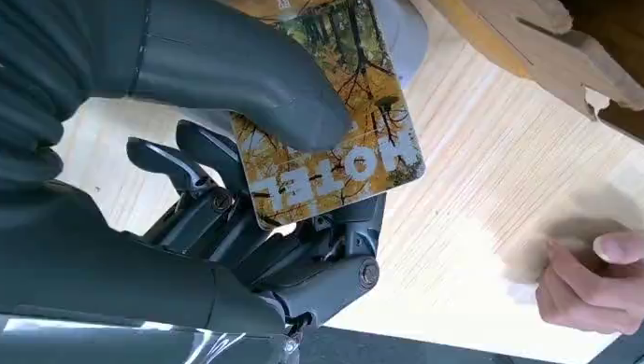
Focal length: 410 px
The vector from pixel x=464, y=301 to the card @ x=357, y=151 has a length of 0.27 m.
The nearer to the camera, of pixel x=336, y=51 and pixel x=413, y=330, is pixel x=336, y=51.
The direct distance between pixel x=413, y=330 and pixel x=336, y=47 works out to 0.29 m.
The photo places pixel x=562, y=334 at a depth of 0.42 m.
